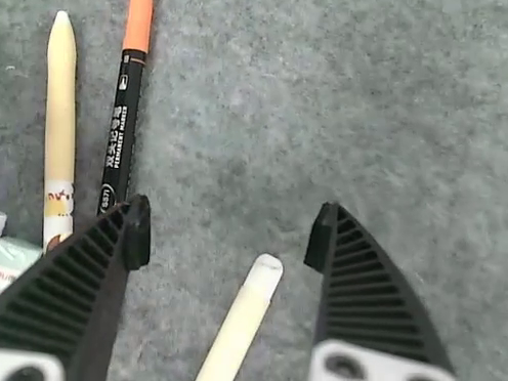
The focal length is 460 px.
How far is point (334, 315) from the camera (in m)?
0.09
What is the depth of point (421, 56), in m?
0.21
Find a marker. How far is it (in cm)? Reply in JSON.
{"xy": [124, 111], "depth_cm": 18.1}
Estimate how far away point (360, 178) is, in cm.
19.2
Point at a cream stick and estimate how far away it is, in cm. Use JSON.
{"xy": [240, 325], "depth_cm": 17.0}
